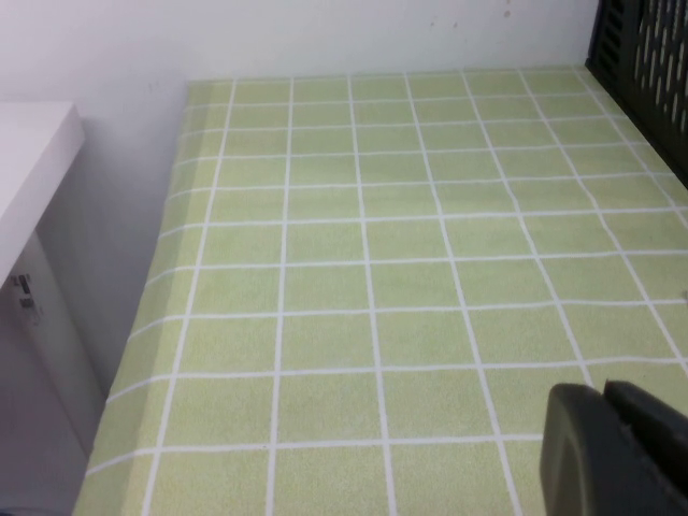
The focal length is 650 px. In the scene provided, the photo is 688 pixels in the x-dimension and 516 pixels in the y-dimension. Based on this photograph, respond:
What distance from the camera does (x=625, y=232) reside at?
1.321ft

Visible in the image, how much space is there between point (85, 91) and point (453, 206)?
0.35m

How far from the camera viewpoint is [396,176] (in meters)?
0.46

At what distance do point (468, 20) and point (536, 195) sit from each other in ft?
0.69

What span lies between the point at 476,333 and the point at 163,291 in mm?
177

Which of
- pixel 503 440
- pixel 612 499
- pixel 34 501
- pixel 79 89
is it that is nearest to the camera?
pixel 612 499

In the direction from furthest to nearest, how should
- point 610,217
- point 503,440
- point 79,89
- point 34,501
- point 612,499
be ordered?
point 34,501 > point 79,89 > point 610,217 > point 503,440 > point 612,499

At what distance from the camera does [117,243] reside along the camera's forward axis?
678 millimetres

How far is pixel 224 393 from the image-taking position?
316 millimetres

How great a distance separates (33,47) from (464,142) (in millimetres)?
367

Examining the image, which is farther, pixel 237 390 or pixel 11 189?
pixel 11 189

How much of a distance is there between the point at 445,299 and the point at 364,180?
5.09 inches

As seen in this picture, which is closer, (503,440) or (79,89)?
(503,440)

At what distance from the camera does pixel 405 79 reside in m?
0.58

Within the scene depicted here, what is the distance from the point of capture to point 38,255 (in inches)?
23.68

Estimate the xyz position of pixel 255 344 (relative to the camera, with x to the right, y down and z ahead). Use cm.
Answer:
(-4.8, 4.2, 34.1)

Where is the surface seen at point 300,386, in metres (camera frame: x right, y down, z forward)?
(-0.022, 0.060, 0.319)

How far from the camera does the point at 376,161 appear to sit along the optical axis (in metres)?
0.47

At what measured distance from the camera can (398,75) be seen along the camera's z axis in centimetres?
58.2

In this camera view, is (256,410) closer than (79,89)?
Yes

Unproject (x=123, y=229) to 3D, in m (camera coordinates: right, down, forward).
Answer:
(-0.227, -0.035, 0.667)

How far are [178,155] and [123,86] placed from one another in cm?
13.1

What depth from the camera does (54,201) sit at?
2.114 feet
